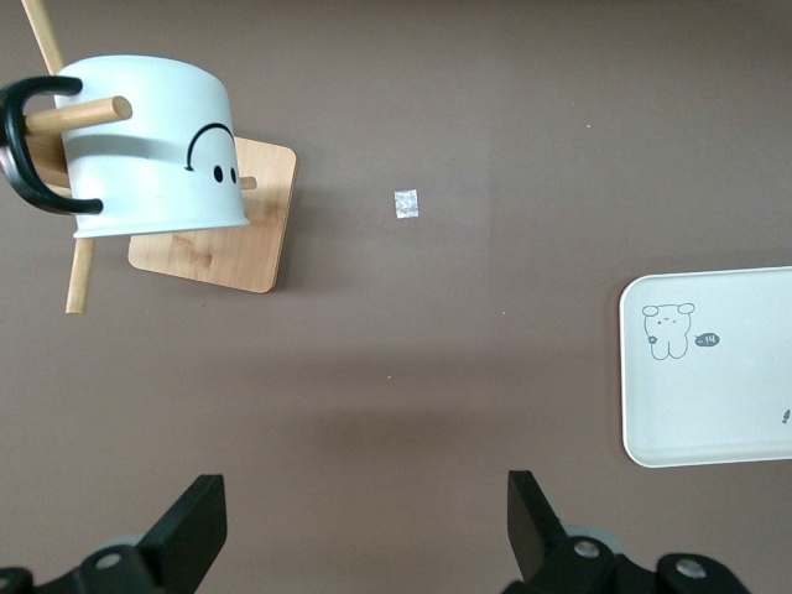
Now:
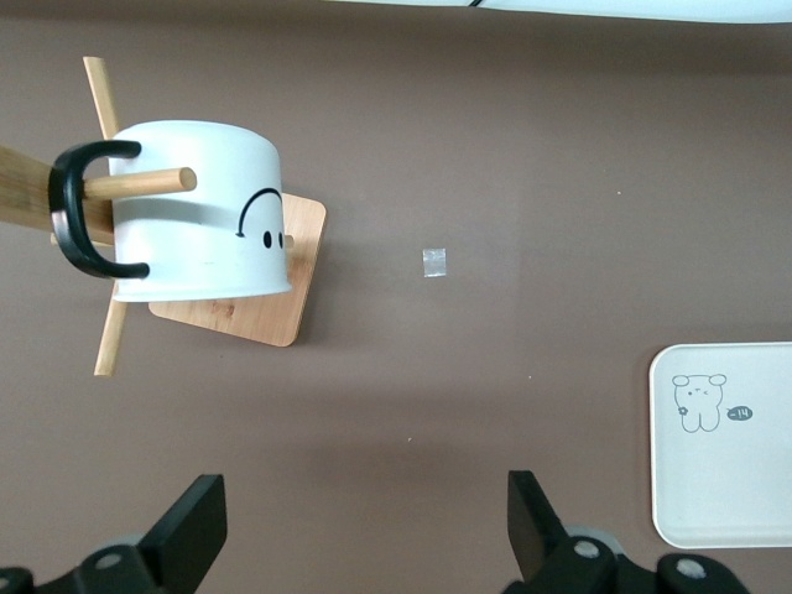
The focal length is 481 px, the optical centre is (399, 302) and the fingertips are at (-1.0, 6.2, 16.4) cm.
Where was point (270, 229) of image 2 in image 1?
[221, 164]
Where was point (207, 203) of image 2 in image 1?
[153, 137]
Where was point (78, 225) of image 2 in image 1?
[24, 160]
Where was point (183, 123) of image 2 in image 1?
[123, 57]
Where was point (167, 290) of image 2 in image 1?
[123, 223]
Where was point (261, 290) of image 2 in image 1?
[215, 222]
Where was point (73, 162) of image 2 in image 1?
[11, 97]
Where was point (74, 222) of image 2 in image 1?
[19, 156]
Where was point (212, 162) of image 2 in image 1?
[153, 97]
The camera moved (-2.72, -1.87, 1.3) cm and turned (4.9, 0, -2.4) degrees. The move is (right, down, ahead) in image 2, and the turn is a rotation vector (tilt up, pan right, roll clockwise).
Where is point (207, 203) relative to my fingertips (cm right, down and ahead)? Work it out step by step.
In image 1: (153, 137)
Lens distortion: small
Without the rotation = (153, 137) rotated by (-4.9, 0, 2.4) degrees = (165, 172)
Disparity in x = 165 - 207 = -42 px
Pixels from centre = 165 - 399 = -234 px
Depth = (focal length · move right - pixels from centre · move ahead) / disparity = (481 · (-2.72) - (-234) · 1.3) / (-42) = (-1308.32 - (-304.2)) / (-42) = -1004.12 / (-42) = 23.9 cm
Right of the camera = (x - centre x) · depth / focal length = (207 - 399) · 23.9 / 481 = -9.5 cm
Down from the camera = (y - centre y) · depth / focal length = (203 - 302) · 23.9 / 481 = -4.9 cm
Offset = (right, down, depth) - fingertips = (-9.5, -4.9, 23.9) - (-1.0, 6.2, 16.4) = (-8.5, -11.1, 7.5) cm
Would the fingertips close on that exact spot? no
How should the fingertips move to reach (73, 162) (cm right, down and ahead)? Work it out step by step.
In image 1: (11, 97)
Lens distortion: small
Without the rotation = (11, 97) rotated by (-4.9, 0, 2.4) degrees = (32, 129)
Disparity in x = 32 - 73 = -41 px
Pixels from centre = 32 - 399 = -367 px
Depth = (focal length · move right - pixels from centre · move ahead) / disparity = (481 · (-2.72) - (-367) · 1.3) / (-41) = (-1308.32 - (-477.1)) / (-41) = -831.22 / (-41) = 20.3 cm
Right of the camera ≈ -13.9 cm
Down from the camera ≈ -6.0 cm
Offset = (right, down, depth) - fingertips = (-13.9, -6.0, 20.3) - (-1.0, 6.2, 16.4) = (-12.9, -12.2, 3.9) cm
Would the fingertips close on that exact spot? no
